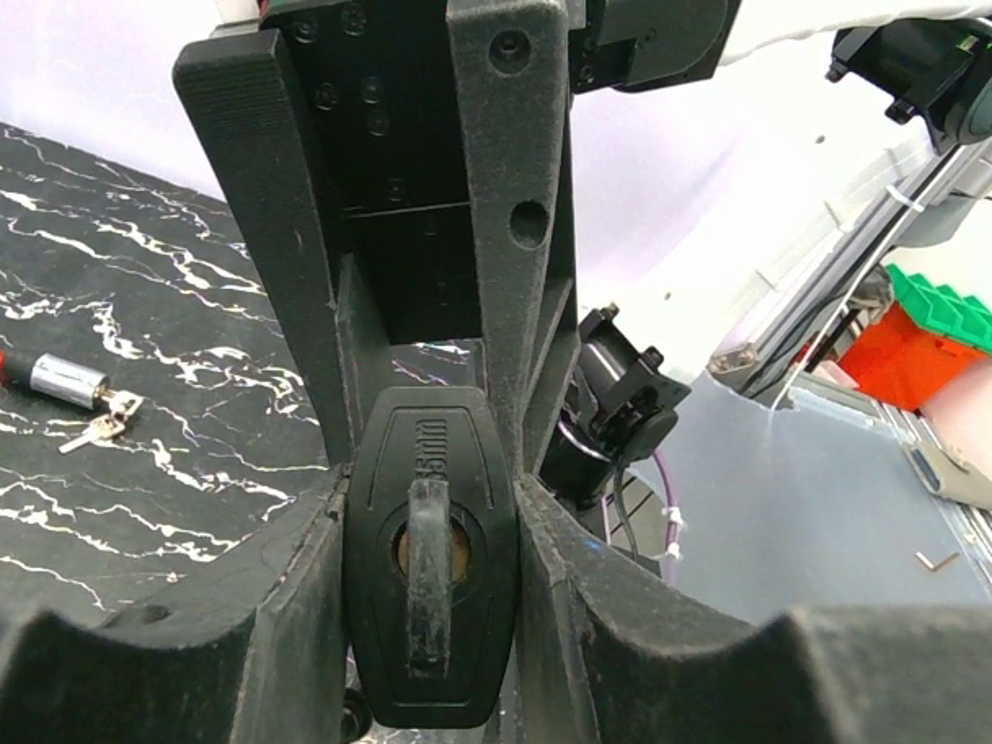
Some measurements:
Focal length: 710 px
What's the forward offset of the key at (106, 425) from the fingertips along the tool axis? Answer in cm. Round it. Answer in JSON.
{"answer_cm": 19}
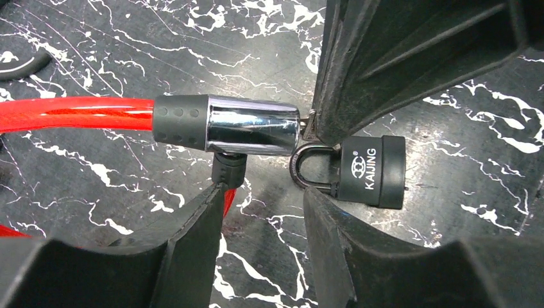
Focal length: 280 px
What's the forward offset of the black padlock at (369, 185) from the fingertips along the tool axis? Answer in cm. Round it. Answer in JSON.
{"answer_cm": 3}
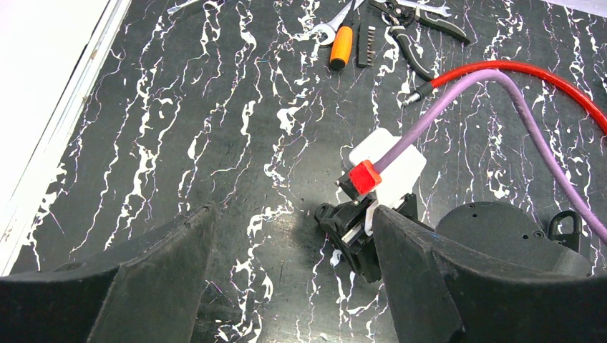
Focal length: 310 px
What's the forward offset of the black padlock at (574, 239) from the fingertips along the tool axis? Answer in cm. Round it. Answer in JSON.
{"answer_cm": 10}
